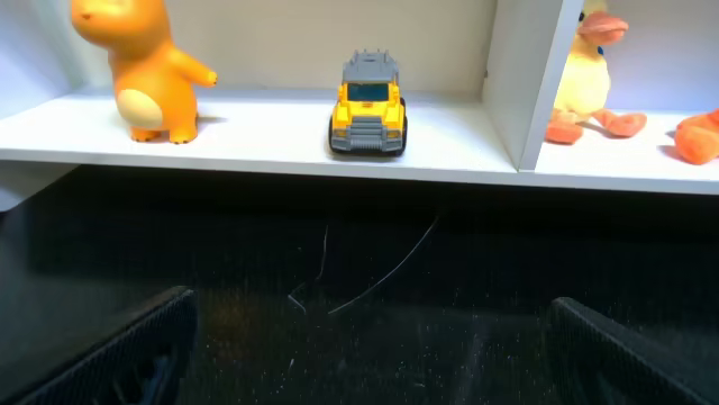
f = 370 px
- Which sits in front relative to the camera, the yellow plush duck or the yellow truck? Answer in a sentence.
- The yellow truck is nearer the lens.
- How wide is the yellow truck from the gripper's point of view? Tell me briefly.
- 5.2 centimetres
